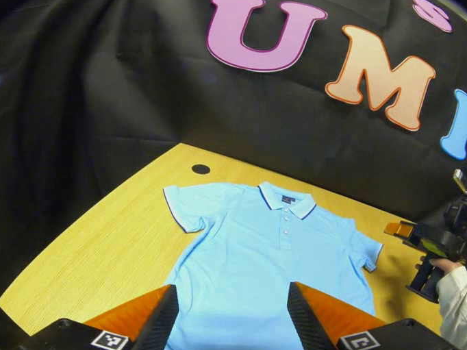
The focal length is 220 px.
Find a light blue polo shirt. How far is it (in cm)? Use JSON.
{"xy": [274, 241], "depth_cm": 42.8}
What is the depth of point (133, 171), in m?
0.72
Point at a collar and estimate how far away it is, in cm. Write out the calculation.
Location: (272, 193)
Endpoints: (260, 192), (313, 209)
Span in the image = √((313 − 260)² + (209 − 192)²) = 56 px
Real span ≈ 14.5 cm
Distance from the camera = focal length × real span ÷ span in the image = 220 × 14.5 ÷ 56 = 57.0 cm
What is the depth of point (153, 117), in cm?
59.9
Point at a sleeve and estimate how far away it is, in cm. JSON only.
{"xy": [196, 202], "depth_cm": 47.1}
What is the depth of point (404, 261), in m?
0.46
